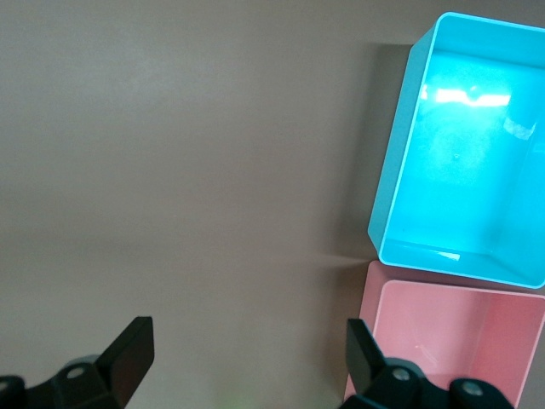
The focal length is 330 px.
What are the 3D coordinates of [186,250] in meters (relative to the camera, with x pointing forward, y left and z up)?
(0.559, 0.149, -0.076)

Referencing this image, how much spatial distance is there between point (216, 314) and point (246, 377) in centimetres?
13.9

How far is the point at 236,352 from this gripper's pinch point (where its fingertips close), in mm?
488

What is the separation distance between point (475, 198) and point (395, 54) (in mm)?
266

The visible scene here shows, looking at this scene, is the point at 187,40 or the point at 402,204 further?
the point at 402,204

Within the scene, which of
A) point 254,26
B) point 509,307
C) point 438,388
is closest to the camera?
point 438,388

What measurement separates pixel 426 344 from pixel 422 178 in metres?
0.304

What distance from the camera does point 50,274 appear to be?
57.0cm

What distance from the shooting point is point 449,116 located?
0.509m

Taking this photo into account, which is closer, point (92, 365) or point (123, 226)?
point (92, 365)

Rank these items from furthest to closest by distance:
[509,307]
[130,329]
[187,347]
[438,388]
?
[187,347], [509,307], [130,329], [438,388]

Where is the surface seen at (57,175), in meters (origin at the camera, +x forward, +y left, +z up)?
(0.532, 0.354, 0.049)

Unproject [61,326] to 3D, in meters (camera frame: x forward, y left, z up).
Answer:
(0.592, 0.387, -0.220)

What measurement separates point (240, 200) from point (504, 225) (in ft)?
1.434

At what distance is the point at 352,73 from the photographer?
49.6 centimetres

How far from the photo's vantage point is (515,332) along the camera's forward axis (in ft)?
1.676

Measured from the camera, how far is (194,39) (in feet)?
1.598

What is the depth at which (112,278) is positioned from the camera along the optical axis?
1.873 ft

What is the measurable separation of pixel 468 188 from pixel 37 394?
587 mm

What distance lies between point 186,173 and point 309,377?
1.424 ft

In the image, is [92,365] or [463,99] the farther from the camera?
[463,99]

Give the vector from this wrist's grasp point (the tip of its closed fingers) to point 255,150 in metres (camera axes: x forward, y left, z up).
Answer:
(0.358, 0.019, 0.147)

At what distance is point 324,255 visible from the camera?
0.559m

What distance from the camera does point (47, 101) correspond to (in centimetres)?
50.7

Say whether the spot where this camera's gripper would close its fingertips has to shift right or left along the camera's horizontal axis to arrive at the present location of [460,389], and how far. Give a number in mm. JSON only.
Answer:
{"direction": "right", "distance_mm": 65}

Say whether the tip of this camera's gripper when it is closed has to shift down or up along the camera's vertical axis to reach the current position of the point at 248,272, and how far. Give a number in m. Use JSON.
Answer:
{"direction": "down", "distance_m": 0.054}

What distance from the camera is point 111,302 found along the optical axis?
22.88 inches
